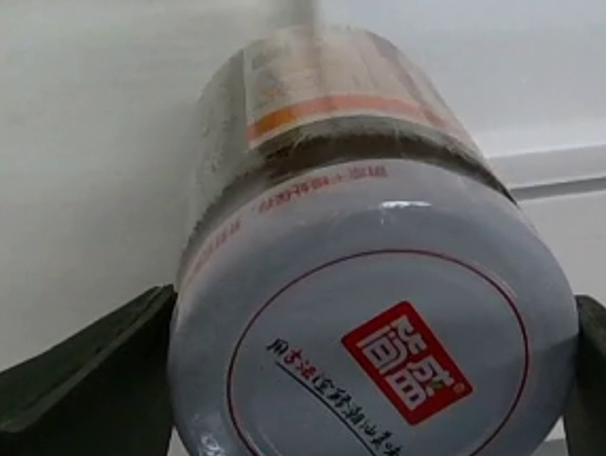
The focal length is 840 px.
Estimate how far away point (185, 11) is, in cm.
27.0
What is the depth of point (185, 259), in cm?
12.5
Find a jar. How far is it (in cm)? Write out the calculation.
Position in the image: (376, 325)
Endpoints: (182, 261), (576, 306)
Apparent span = √((576 − 182)² + (306 − 261)²) = 397 px
True span ≈ 5.8 cm
Distance from the camera = focal length × true span / apparent span = 840 × 5.8 / 397 = 12.3 cm
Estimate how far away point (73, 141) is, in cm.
27.4
